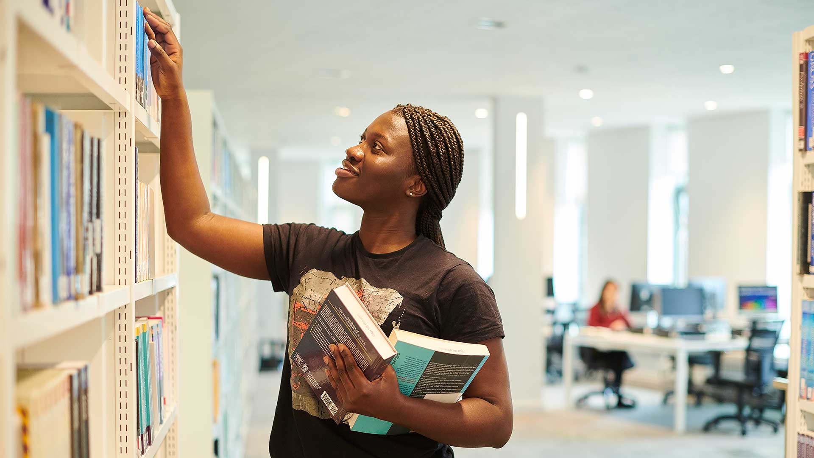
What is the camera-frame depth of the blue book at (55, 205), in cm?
84.7
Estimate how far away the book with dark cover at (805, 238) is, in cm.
213.7
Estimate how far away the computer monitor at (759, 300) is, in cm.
681.2
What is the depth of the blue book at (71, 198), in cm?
91.4
